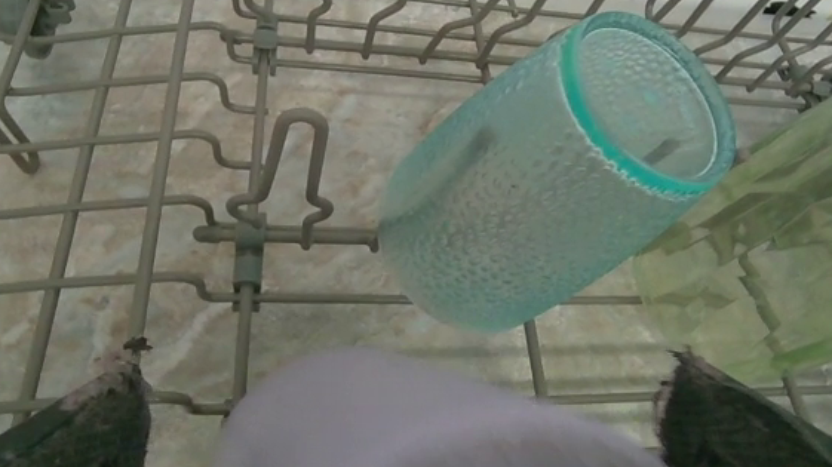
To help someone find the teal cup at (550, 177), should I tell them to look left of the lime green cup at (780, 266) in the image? yes
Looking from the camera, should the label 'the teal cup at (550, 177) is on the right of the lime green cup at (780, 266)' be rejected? yes
